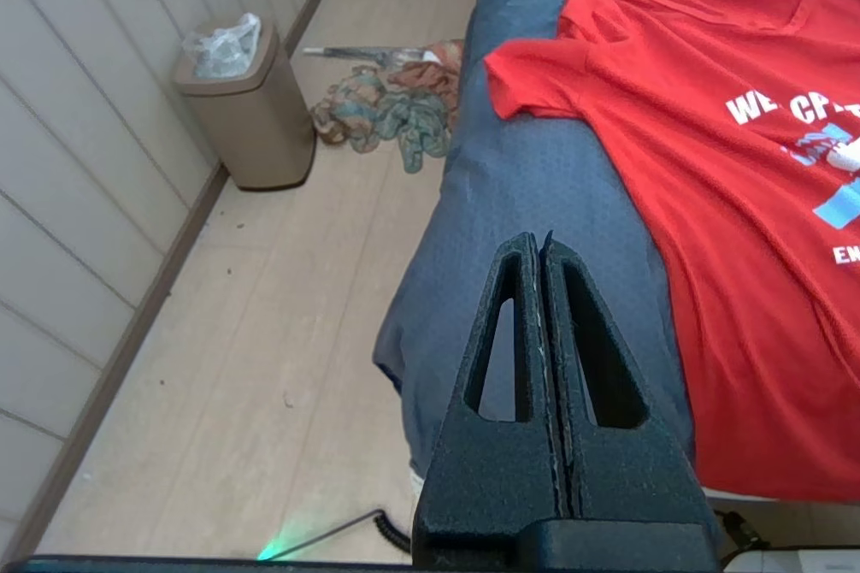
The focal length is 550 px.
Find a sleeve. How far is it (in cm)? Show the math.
Position in the image: (534, 67)
Edge pixels: (487, 79), (585, 78)
Apparent span = sqrt((585 - 487)^2 + (79 - 78)^2) = 98 px
True span: about 8.9 cm
Distance from the camera = focal length * true span / apparent span = 550 * 8.9 / 98 = 49.9 cm
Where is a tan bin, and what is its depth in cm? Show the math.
Position in the image: (250, 108)
Edge pixels: (207, 134), (300, 94)
Apparent span = sqrt((300 - 207)^2 + (134 - 94)^2) = 101 px
True span: about 22.0 cm
Distance from the camera = focal length * true span / apparent span = 550 * 22.0 / 101 = 119.8 cm
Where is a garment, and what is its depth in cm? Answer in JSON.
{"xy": [808, 116], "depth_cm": 44.9}
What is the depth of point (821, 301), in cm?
37.8
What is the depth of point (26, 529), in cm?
92.2
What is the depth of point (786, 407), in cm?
39.7
